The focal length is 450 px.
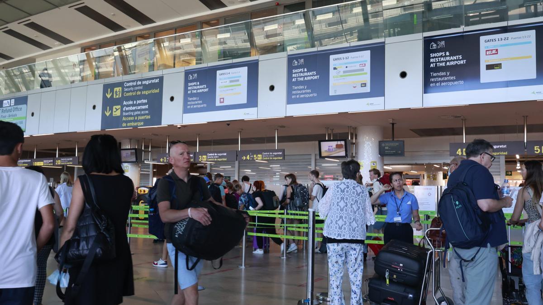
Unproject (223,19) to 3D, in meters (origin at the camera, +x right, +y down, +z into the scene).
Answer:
(-2.03, -5.63, 19.14)

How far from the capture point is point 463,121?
11516mm

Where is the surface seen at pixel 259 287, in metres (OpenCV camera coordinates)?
(-0.17, 1.79, 6.02)

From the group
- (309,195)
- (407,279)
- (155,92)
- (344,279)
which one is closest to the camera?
(407,279)

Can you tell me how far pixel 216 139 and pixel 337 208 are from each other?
587 inches

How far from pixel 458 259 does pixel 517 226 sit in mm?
3890

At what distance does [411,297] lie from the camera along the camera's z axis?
13.3 ft

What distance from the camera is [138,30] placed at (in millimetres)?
20578

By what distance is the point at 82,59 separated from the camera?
15.5 meters

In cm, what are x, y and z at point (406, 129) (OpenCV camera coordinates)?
(420, -71, 1413)

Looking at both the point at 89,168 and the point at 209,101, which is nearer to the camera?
the point at 89,168

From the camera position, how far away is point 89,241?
2596 millimetres

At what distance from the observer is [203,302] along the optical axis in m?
5.12

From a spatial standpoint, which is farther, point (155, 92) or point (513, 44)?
point (155, 92)

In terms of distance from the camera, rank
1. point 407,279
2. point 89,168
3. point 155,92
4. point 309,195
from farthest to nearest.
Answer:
point 155,92
point 309,195
point 407,279
point 89,168

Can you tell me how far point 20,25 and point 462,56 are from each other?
18.8 meters

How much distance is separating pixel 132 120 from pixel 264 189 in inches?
232

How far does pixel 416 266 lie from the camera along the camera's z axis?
4.12 meters

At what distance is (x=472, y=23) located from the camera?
9547 mm

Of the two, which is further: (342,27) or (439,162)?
(439,162)

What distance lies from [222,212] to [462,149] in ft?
30.0

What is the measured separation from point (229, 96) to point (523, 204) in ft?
29.0

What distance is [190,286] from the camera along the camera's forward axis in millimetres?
3318
